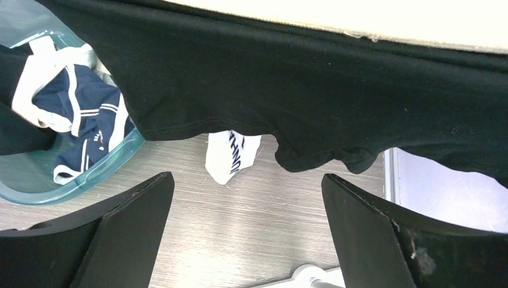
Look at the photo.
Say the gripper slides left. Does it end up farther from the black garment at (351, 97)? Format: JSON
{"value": true}

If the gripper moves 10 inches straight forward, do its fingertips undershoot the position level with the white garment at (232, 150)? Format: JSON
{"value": false}

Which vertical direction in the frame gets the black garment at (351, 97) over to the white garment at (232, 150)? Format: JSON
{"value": "down"}

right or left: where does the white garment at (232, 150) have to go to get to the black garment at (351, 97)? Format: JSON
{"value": "right"}

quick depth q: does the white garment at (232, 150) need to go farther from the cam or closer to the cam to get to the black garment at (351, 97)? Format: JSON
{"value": "closer"}

